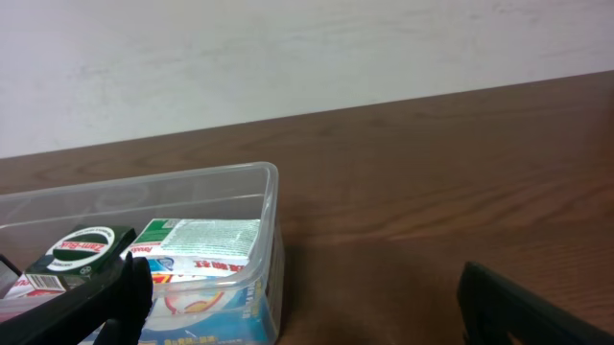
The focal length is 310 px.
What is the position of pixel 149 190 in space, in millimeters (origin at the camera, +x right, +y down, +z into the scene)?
(-152, 19, 303)

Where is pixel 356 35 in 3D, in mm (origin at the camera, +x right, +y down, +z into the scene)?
(88, -227, 521)

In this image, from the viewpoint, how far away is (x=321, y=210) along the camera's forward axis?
1.200 ft

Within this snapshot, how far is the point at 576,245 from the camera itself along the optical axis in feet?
0.90

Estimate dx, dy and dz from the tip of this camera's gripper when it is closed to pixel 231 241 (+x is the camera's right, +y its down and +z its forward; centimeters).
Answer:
(-6.1, 2.5, 16.8)

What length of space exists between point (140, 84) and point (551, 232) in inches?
25.31

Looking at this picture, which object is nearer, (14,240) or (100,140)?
(14,240)

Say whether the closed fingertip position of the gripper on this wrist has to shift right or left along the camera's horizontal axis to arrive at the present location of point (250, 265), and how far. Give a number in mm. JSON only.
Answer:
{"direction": "left", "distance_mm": 37}

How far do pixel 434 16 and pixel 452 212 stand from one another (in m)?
0.35

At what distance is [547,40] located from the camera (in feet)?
1.72

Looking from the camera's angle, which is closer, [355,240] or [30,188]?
[355,240]

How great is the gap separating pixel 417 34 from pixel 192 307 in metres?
0.52

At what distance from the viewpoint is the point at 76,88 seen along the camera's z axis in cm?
58.2

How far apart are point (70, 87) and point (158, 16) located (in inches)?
9.26

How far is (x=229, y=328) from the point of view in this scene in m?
0.22

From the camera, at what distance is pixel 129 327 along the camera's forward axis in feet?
0.28

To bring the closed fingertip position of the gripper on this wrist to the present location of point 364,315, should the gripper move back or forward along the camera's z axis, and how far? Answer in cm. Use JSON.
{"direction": "forward", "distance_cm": 15.5}

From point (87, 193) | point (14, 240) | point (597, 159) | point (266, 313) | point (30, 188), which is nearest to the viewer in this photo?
point (266, 313)

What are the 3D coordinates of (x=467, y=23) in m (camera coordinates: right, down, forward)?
(0.270, -0.244, 0.510)

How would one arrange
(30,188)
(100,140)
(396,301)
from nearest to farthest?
(396,301) < (30,188) < (100,140)

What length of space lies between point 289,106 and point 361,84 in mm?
139

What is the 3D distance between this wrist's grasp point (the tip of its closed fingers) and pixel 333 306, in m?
0.18

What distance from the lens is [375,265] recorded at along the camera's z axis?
11.34 inches

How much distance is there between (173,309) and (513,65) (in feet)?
2.08

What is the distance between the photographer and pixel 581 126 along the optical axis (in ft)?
1.41

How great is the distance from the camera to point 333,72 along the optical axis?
0.55 m

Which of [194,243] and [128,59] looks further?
[128,59]
